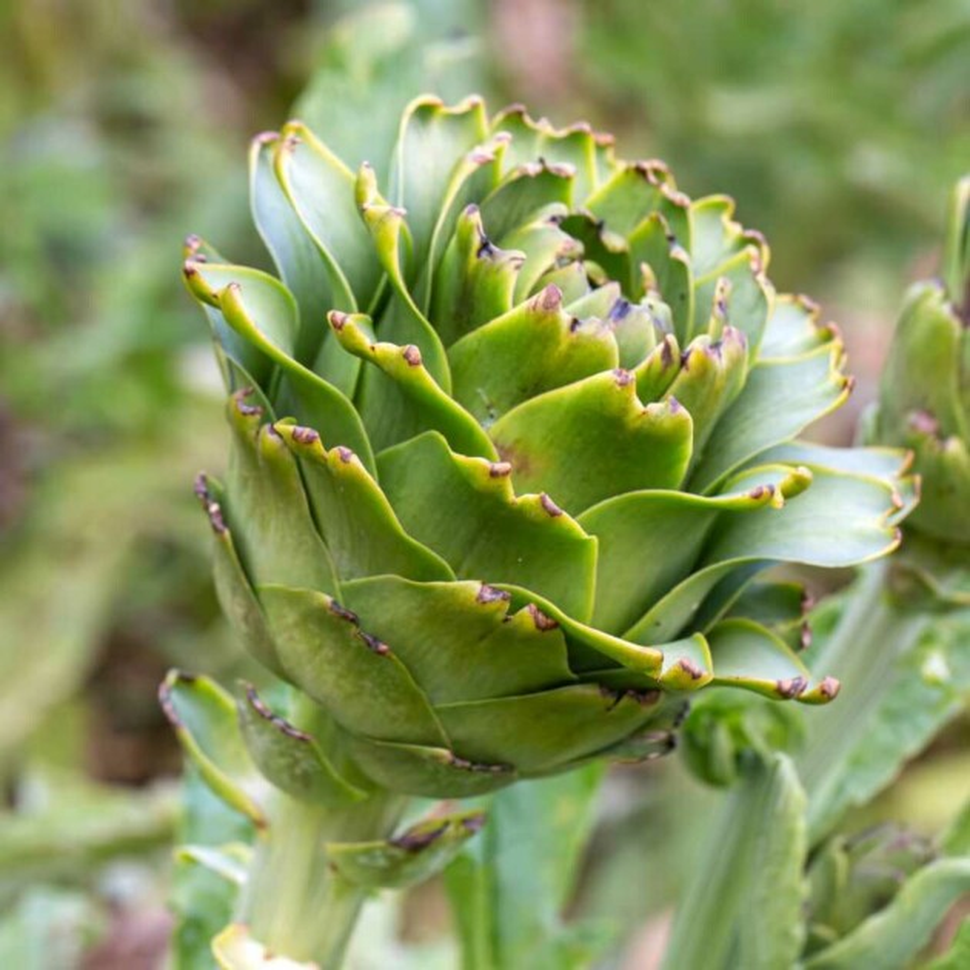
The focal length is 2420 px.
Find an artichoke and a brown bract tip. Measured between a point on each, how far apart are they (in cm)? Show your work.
Artichoke: pixel (516, 454), depth ~ 32.8 cm
Brown bract tip: pixel (273, 716), depth ~ 35.6 cm
Gap in the image plane ~ 5.2 cm
Depth gap = 35.6 - 32.8 = 2.8 cm
Straight-line distance = sqrt(gap in the image plane**2 + depth gap**2) = sqrt(5.2**2 + 2.8**2) = 5.9 cm
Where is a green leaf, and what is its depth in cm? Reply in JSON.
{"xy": [784, 539], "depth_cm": 34.4}
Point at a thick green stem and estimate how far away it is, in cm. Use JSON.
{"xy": [858, 679], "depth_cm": 42.5}
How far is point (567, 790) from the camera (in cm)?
46.3
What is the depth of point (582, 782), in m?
0.464
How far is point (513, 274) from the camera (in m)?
0.329
